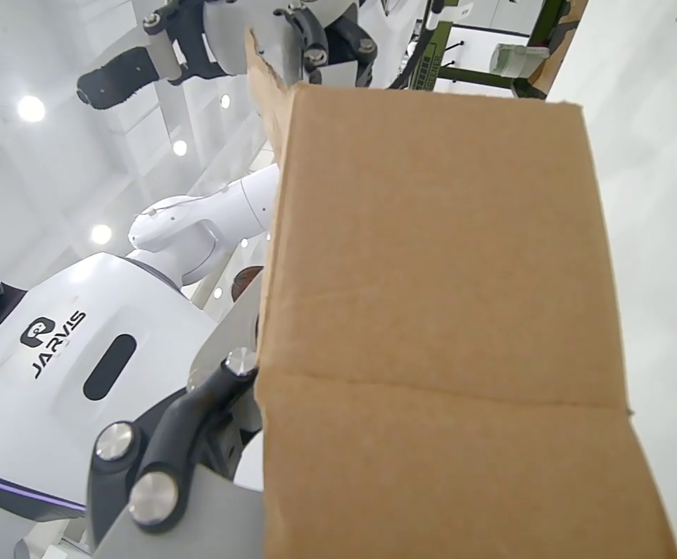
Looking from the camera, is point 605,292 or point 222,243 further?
point 222,243

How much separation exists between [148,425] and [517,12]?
5.837ft

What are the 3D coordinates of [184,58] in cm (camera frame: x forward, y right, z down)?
(16.7, -8.4, -12.1)

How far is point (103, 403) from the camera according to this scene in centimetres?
29.2

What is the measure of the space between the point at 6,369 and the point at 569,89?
0.690m

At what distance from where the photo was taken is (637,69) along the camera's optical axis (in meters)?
0.307

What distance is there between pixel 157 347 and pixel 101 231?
471.6 cm

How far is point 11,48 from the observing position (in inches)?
104.01

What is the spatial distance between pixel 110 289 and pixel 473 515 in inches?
15.76

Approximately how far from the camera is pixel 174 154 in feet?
15.228

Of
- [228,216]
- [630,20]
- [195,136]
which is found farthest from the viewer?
[195,136]

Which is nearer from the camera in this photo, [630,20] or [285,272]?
[285,272]

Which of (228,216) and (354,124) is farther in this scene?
(228,216)

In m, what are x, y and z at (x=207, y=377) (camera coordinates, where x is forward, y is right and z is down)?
(0.082, -0.033, 0.025)

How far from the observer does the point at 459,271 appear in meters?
0.070

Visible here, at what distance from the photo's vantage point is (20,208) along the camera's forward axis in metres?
3.217

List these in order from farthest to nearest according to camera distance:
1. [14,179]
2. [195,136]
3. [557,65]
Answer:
[195,136], [14,179], [557,65]

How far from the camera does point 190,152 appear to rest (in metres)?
4.838

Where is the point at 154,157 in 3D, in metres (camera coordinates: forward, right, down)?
(4.333, -2.589, -1.708)

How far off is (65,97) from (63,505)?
4.761 m

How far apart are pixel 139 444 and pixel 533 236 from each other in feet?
0.303

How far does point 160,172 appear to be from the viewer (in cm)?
451.0

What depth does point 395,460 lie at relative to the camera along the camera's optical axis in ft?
0.174
